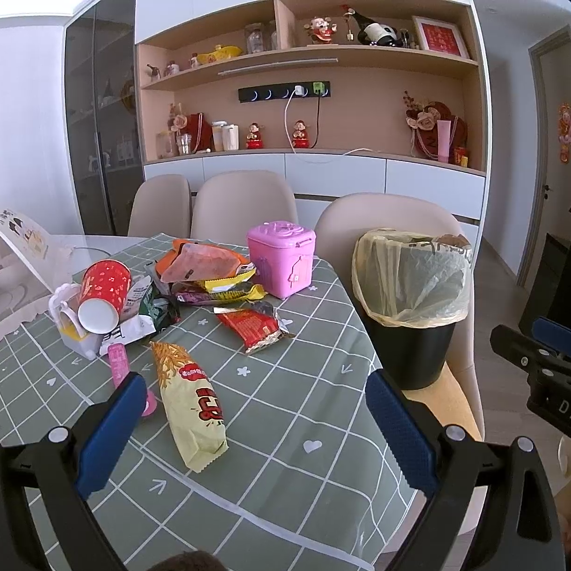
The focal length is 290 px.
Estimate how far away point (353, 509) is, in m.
0.160
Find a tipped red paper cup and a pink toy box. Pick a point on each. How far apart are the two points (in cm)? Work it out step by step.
Tipped red paper cup: at (101, 295), depth ≈ 29.8 cm
Pink toy box: at (281, 262), depth ≈ 38.1 cm
Gap in the image plane ≈ 21.6 cm
Depth gap = 38.1 - 29.8 = 8.3 cm
Straight-line distance = √(gap in the image plane² + depth gap²) = √(21.6² + 8.3²) = 23.1 cm
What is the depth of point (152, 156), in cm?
142.3
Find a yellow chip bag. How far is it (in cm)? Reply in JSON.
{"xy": [192, 402], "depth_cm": 23.0}
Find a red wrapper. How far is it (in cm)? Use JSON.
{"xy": [253, 328], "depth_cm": 32.6}
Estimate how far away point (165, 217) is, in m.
1.205
